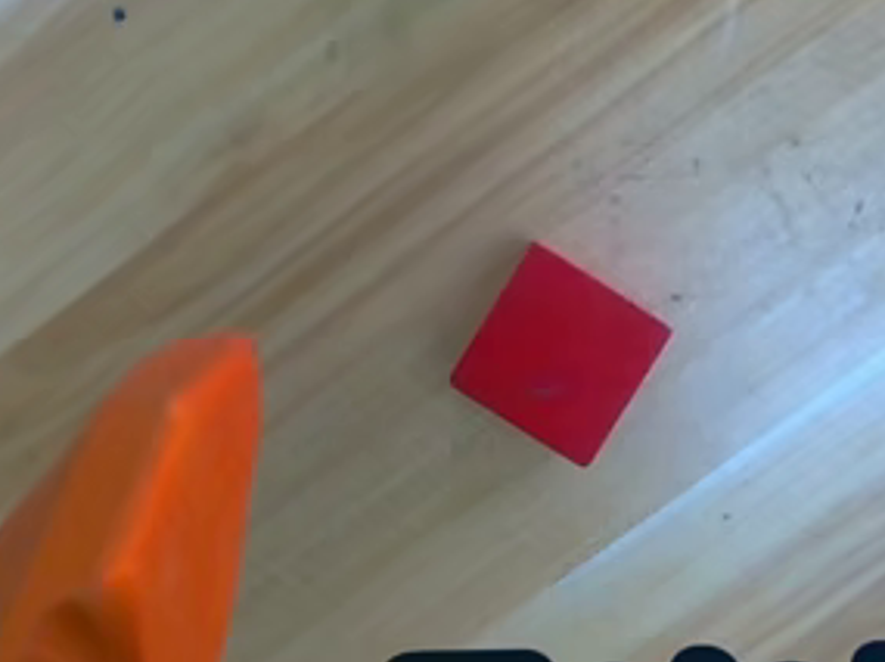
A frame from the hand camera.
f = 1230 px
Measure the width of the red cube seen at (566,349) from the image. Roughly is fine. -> 0.04 m
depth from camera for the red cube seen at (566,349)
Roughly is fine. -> 0.29 m
